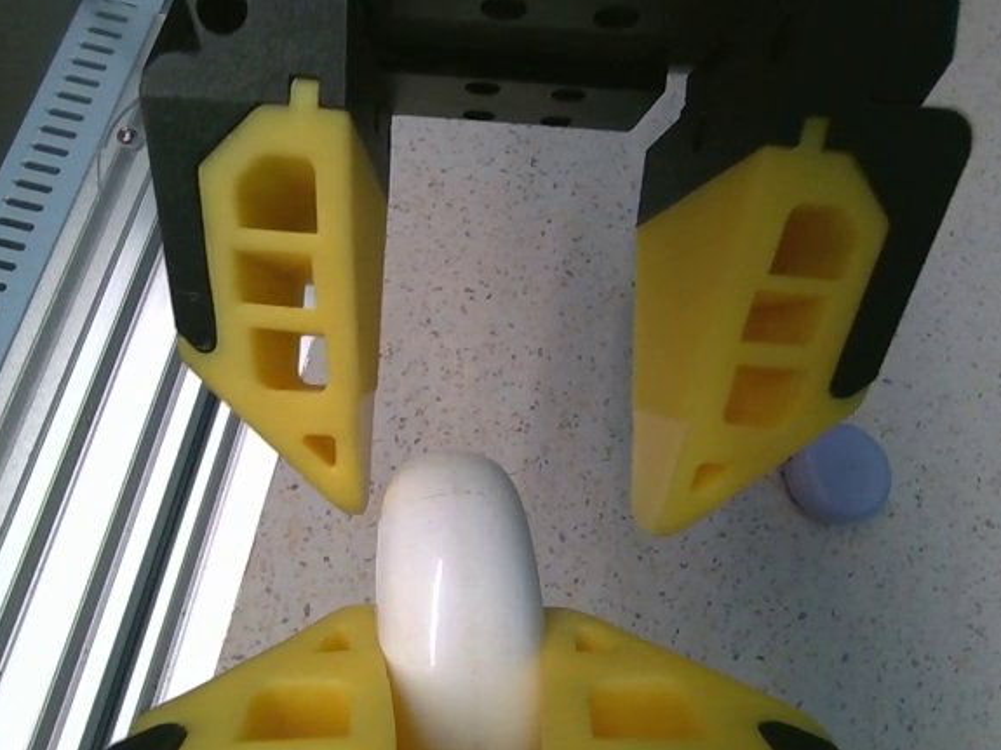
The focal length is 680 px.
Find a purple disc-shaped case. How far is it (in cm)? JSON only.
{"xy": [836, 479], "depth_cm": 31.8}
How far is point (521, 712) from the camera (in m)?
0.064
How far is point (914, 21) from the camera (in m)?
0.081
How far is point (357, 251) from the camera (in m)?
0.095
